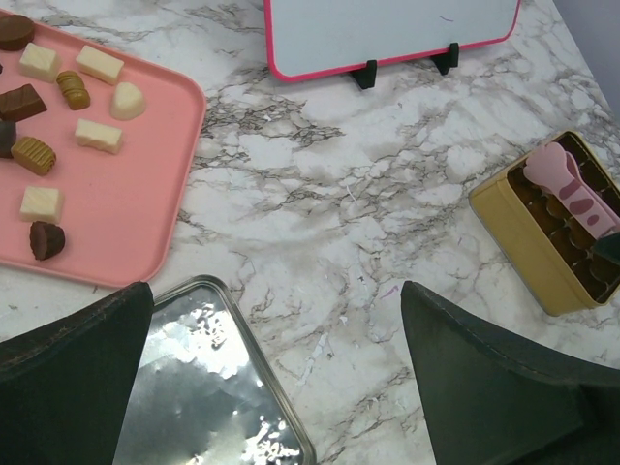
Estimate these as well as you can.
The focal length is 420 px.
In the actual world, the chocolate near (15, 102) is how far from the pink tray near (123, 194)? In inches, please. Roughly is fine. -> 4 inches.
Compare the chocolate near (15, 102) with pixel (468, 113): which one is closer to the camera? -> The chocolate near (15, 102).
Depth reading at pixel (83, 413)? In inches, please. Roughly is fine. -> 4 inches.
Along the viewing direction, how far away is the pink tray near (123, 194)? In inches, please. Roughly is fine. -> 14 inches.
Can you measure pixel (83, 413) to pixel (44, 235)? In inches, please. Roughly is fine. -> 10 inches.
